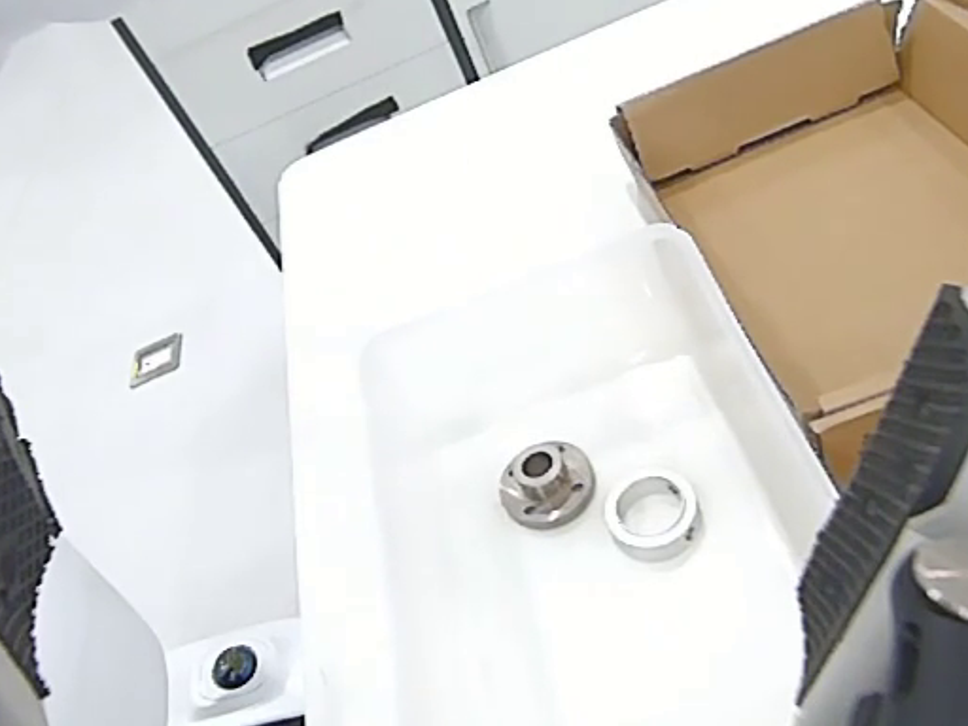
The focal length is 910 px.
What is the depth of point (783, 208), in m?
0.62
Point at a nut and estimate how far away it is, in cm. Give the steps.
Pixel: (549, 483)
Edges: (501, 500), (593, 470)
Size in the image = √((593 − 501)² + (500 − 470)²) = 97 px
Real size ≈ 5.5 cm
Distance = focal length × real size / size in the image = 910 × 5.5 / 97 = 51.6 cm
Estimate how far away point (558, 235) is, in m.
0.69
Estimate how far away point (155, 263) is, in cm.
223.4
